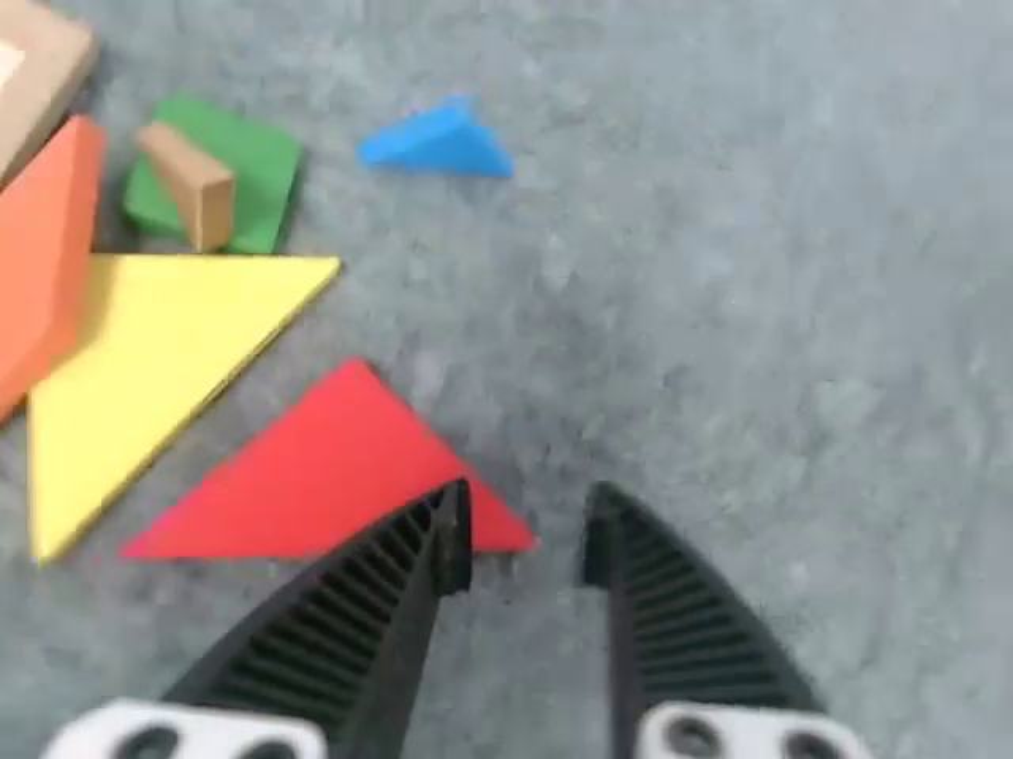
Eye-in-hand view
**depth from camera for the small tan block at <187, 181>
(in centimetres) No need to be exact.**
16

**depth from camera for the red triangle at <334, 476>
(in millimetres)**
174

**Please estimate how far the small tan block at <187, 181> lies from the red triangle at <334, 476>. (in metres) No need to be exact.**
0.08

